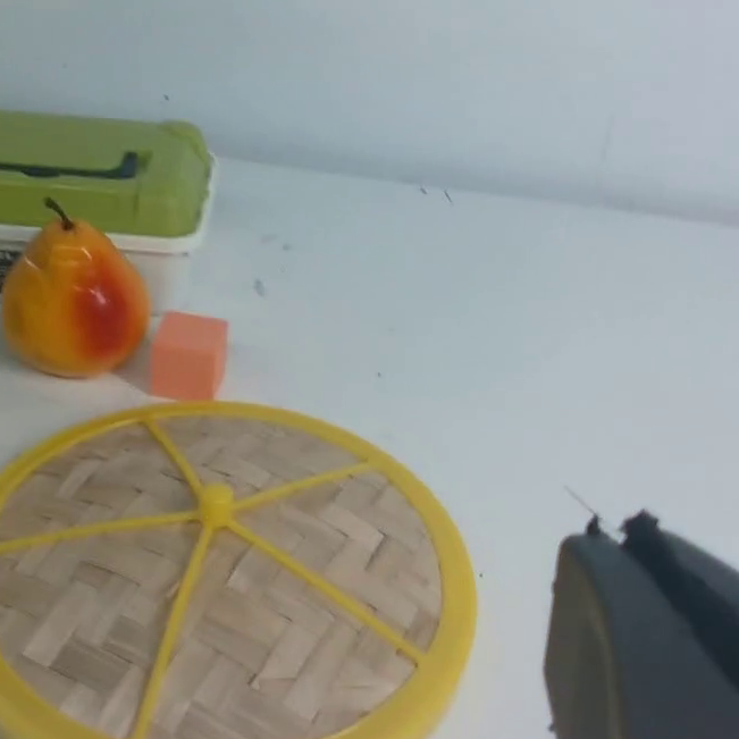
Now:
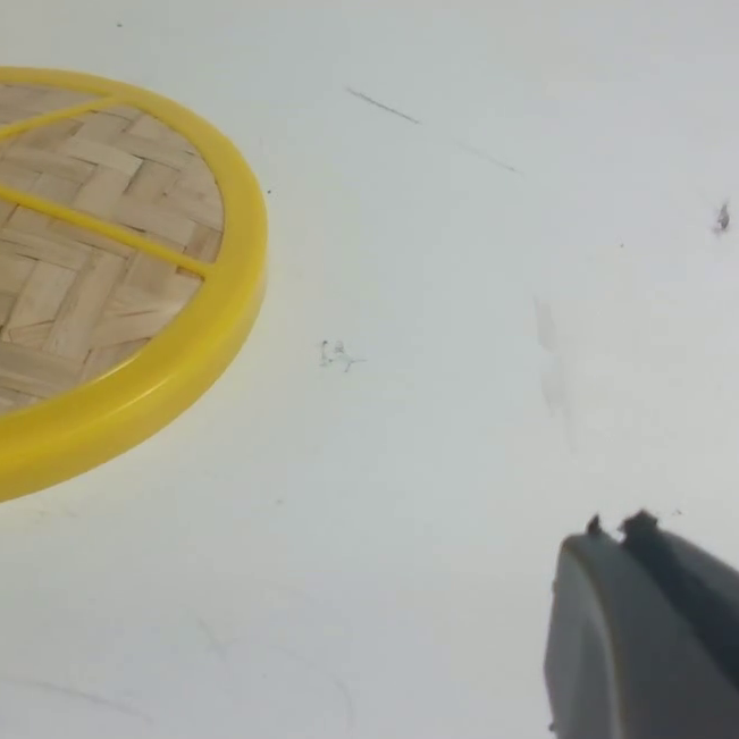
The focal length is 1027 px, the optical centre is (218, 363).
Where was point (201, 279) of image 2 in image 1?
[414, 665]
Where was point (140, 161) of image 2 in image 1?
[381, 537]
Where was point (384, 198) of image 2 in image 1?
hidden
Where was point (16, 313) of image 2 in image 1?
[267, 666]
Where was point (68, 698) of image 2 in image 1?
out of view
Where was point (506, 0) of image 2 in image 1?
[726, 424]
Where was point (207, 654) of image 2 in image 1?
out of view
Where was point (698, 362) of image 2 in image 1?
out of view
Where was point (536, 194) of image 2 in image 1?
hidden
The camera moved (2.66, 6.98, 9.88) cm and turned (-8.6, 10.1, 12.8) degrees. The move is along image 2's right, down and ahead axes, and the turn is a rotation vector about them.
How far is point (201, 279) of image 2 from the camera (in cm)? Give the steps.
Match in image 1: (414, 665)
Lens distortion: small
Corrected for the turn = (414, 665) rotated by (8.6, -10.1, -12.8) degrees = (271, 471)
Shift in y = 471 - 279 = 192 px
Pixels from centre = 471 - 363 = 108 px
Depth = (focal length * move down - pixels from centre * move ahead) / shift = (1027 * 6.98 - 108 * 9.88) / 192 = (7168.46 - 1067.04) / 192 = 6101.42 / 192 = 31.8 cm
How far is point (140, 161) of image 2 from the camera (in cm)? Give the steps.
Match in image 1: (381, 537)
Lens distortion: small
Corrected for the turn = (381, 537) rotated by (8.6, -10.1, -12.8) degrees = (215, 361)
Shift in y = 361 - 161 = 200 px
Pixels from centre = 361 - 363 = -2 px
Depth = (focal length * move down - pixels from centre * move ahead) / shift = (1027 * 6.98 - (-2) * 9.88) / 200 = (7168.46 - (-19.76)) / 200 = 7188.22 / 200 = 35.9 cm
